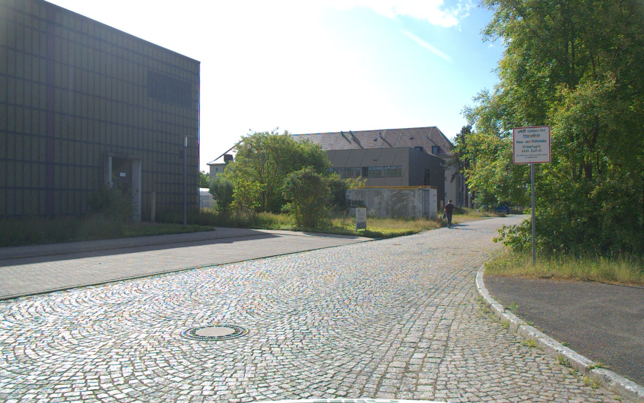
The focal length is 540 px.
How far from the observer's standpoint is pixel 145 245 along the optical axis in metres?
17.4

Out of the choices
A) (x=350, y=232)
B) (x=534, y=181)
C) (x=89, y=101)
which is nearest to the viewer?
(x=534, y=181)

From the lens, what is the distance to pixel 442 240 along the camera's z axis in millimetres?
23032

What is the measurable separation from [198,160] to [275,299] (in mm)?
29233

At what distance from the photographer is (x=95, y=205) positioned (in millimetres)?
25038

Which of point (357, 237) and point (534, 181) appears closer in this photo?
point (534, 181)

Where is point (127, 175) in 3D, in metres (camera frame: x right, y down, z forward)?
(-11.55, -1.27, 31.26)

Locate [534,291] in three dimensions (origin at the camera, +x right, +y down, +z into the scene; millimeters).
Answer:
(3382, 1442, 8831)

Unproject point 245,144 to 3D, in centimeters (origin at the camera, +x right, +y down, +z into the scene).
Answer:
(-642, -404, 4253)

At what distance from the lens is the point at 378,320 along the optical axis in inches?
276

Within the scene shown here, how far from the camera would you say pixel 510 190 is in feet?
44.8

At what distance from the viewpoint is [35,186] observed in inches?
994

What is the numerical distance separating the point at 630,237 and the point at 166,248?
1279 cm

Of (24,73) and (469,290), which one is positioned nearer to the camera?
(469,290)

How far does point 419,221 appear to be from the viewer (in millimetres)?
34079

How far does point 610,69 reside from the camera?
471 inches

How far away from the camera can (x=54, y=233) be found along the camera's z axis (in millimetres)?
18136

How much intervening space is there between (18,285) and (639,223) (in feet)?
42.1

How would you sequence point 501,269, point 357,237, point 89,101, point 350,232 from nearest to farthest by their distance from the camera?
point 501,269
point 357,237
point 350,232
point 89,101

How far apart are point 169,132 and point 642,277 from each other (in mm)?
28874

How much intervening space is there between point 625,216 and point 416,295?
630 cm

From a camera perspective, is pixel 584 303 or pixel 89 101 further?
pixel 89 101

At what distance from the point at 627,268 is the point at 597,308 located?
3.52 meters
